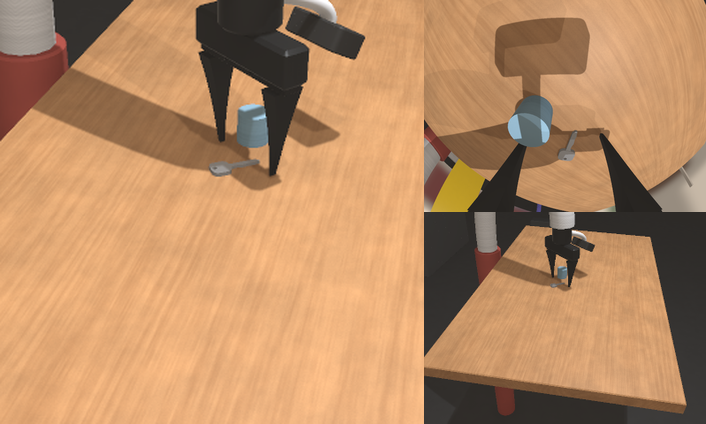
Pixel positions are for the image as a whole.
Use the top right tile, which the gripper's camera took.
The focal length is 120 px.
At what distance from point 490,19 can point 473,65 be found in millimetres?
46

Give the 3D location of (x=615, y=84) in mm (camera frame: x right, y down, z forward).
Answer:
(44, -19, 93)

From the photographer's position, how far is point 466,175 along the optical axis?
1.02 meters

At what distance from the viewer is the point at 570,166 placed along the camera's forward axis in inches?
5.65

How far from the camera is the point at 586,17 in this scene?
6.9 cm

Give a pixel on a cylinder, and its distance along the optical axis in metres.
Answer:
(531, 122), 0.074 metres

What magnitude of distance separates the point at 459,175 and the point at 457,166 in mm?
132

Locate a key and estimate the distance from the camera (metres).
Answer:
(567, 151), 0.124 metres

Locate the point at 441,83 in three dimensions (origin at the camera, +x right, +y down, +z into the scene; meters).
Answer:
(-0.157, -0.028, 0.086)

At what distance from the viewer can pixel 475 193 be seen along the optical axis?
3.143 ft

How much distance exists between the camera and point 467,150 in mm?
139

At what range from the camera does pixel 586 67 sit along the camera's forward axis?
8.7 centimetres

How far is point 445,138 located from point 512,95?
0.20m

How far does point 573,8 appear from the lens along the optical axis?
65mm

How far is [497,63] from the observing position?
0.08 metres
